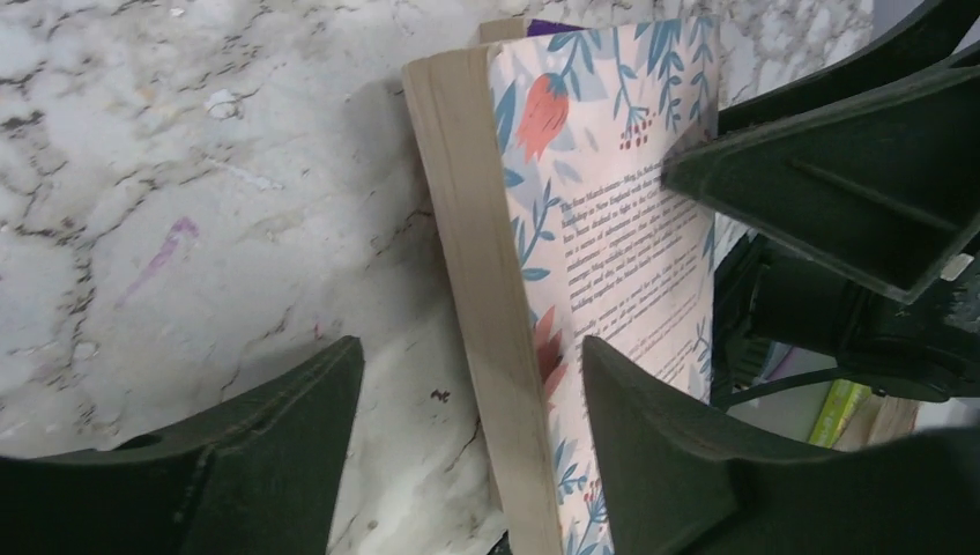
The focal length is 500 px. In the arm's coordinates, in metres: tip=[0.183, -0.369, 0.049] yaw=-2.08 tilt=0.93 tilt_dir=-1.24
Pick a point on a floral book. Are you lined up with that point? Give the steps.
Floral book: at (556, 115)
Spot straight below the gripper: (404, 319)
Offset right in the image: about 0.017 m
Offset up in the image: about 0.066 m
Image right, in the arm's axes = (cos(yaw), sin(yaw)) = (cos(-2.08), sin(-2.08)) = (-0.487, -0.873)
Image up, in the arm's axes = (-sin(yaw), cos(yaw)) = (0.873, -0.487)
Move = offset right * image right + offset up * image up = 0.017 * (-0.487, -0.873) + 0.066 * (0.873, -0.487) = (0.049, -0.047) m
Goal = tip + move = (0.183, -0.369) + (0.049, -0.047) = (0.232, -0.416) m
Distance to move = sqrt(0.049^2 + (-0.047)^2) = 0.068 m
Lined up (within 0.02 m)? 0.068 >= 0.02, so no
